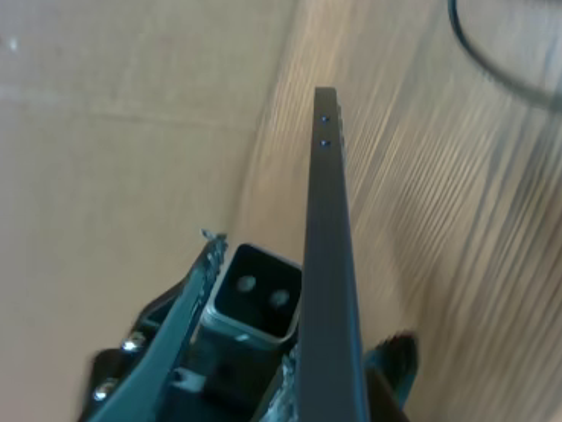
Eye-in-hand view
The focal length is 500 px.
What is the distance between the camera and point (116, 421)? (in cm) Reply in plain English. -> Approximately 15.5 cm.
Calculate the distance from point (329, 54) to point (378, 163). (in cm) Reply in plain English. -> It comes to 11.5 cm.
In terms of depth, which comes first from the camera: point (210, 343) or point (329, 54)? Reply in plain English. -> The nearer one is point (210, 343).
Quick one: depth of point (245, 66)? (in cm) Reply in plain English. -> Close to 48.4 cm.
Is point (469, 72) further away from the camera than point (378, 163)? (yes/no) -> No
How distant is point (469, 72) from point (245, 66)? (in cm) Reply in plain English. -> Looks like 23.4 cm.
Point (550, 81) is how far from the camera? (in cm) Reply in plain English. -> About 27.4 cm.
